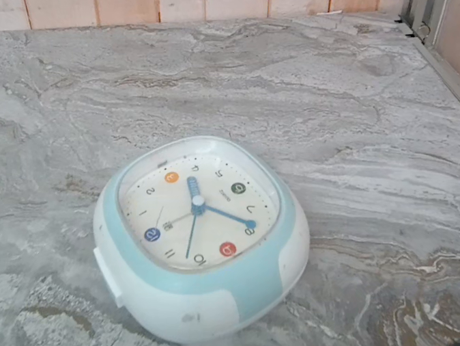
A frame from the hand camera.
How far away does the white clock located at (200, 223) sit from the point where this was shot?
22.2 cm or so.
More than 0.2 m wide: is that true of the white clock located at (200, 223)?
no
